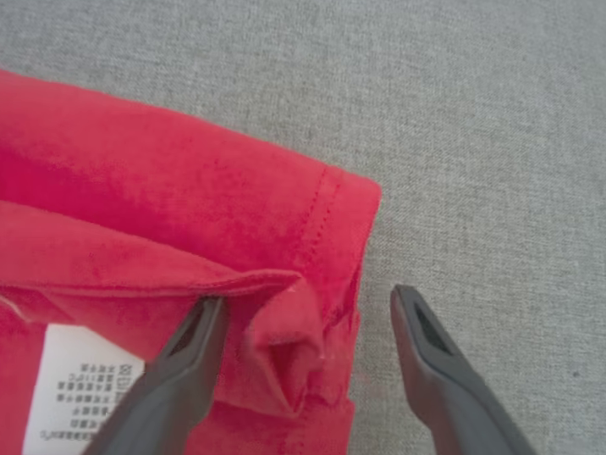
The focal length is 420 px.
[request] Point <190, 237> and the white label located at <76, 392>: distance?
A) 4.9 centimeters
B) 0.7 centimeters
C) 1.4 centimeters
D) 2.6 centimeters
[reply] A
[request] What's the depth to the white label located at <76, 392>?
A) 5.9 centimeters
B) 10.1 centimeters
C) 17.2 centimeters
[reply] B
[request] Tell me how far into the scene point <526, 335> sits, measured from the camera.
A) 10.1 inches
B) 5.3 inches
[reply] B
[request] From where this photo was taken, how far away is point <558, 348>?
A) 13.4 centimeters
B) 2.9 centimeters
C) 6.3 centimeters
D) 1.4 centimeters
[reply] A
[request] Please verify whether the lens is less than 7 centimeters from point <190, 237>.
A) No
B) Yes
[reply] A
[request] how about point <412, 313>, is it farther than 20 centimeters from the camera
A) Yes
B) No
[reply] B
